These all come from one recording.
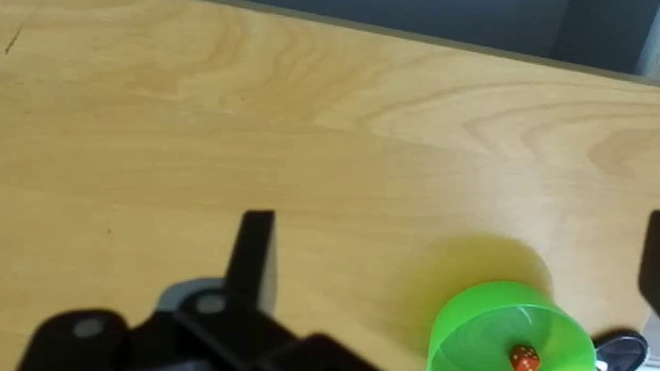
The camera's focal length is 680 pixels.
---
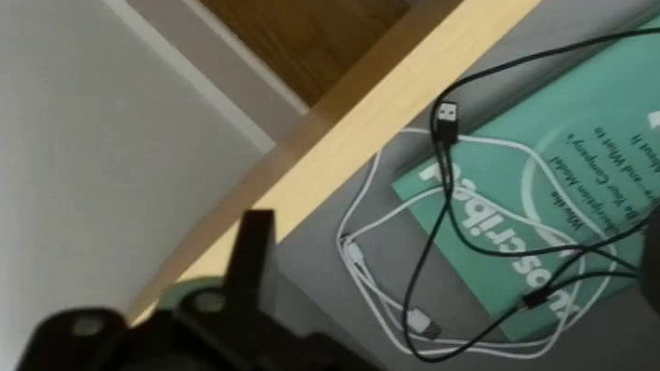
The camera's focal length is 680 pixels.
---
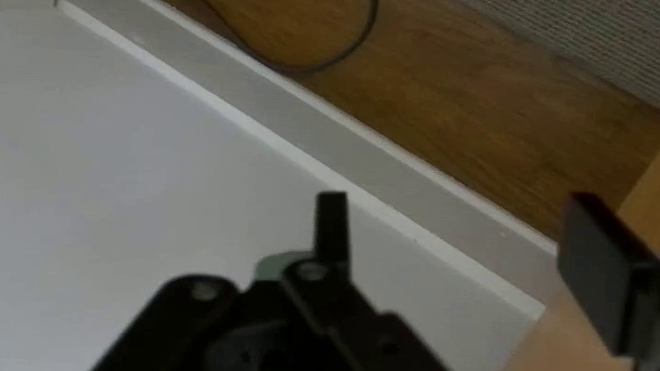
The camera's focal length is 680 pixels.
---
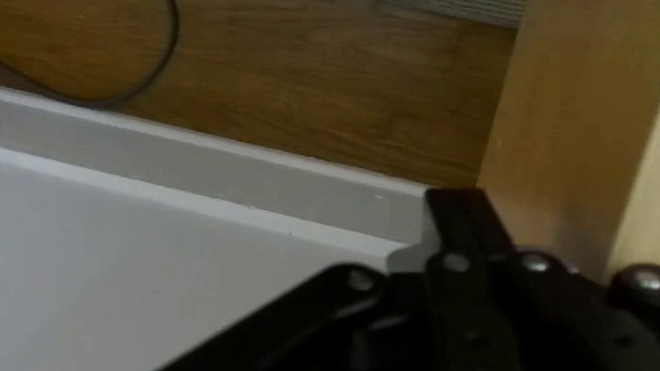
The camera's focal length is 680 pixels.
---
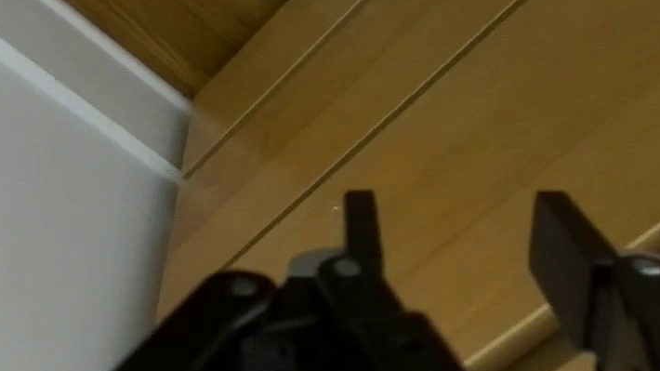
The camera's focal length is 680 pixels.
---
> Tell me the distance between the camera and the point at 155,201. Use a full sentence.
The point at 155,201 sits 779 mm from the camera.
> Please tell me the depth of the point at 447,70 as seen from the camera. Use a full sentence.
The point at 447,70 lies at roughly 471 mm from the camera.
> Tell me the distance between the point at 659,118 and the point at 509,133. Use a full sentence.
The point at 659,118 and the point at 509,133 are 91 mm apart.
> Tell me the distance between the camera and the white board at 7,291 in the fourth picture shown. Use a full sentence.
The estimated depth of the white board at 7,291 in the fourth picture shown from the camera is 577 mm.
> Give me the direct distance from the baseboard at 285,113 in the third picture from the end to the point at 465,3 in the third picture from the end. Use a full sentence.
The distance separating the baseboard at 285,113 in the third picture from the end and the point at 465,3 in the third picture from the end is roughly 271 mm.
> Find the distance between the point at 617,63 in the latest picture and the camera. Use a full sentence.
Along the camera's viewing axis, the point at 617,63 in the latest picture is 340 mm out.
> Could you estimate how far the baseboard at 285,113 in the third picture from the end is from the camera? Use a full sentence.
The distance from the camera to the baseboard at 285,113 in the third picture from the end is 900 mm.
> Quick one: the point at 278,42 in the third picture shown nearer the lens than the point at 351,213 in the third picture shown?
No
